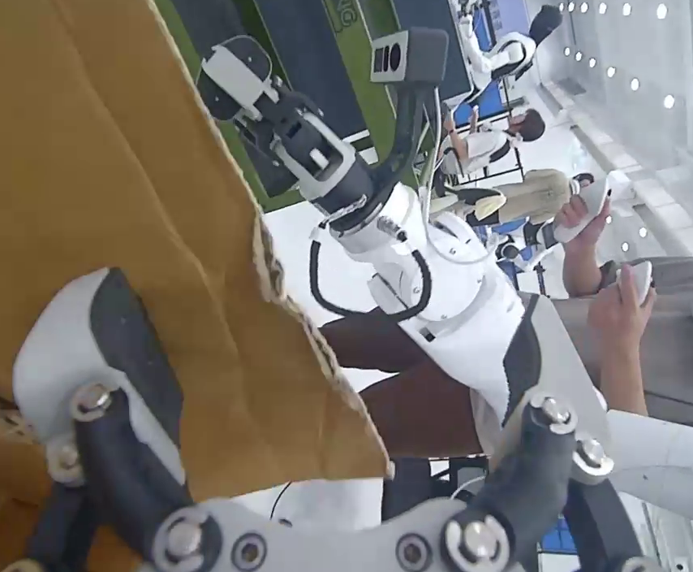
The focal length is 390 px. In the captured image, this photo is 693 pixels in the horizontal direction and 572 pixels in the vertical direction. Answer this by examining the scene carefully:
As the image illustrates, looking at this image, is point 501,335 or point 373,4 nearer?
point 501,335

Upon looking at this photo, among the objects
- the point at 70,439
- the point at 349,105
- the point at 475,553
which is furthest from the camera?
the point at 349,105

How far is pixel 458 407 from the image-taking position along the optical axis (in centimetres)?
70.8

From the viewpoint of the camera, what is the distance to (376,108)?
648 millimetres

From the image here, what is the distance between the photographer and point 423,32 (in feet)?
0.823

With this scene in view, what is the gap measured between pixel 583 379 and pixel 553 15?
3.619 meters

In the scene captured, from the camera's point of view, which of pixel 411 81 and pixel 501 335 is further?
pixel 501 335

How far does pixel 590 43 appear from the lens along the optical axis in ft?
19.354

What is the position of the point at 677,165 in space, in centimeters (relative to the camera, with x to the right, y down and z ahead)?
(427.5, -155.4, 487.9)

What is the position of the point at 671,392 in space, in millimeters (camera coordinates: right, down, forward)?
(597, 196, 701)

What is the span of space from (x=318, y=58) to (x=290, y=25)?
10.5 cm

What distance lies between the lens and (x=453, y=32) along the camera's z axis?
39.20 inches

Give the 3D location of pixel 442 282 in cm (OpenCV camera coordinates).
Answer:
(8.4, -0.3, 34.2)

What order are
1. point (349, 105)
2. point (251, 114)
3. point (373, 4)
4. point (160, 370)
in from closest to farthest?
point (160, 370) < point (251, 114) < point (373, 4) < point (349, 105)

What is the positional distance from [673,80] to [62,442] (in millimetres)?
6615

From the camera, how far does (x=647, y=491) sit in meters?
0.393

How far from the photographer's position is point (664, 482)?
38.1cm

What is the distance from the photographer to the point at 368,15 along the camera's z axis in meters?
0.868

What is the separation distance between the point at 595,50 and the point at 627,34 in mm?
849

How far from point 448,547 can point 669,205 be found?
632.5 cm

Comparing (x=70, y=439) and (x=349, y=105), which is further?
(x=349, y=105)

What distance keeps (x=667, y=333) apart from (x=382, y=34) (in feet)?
2.869

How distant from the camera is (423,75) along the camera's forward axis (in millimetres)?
261
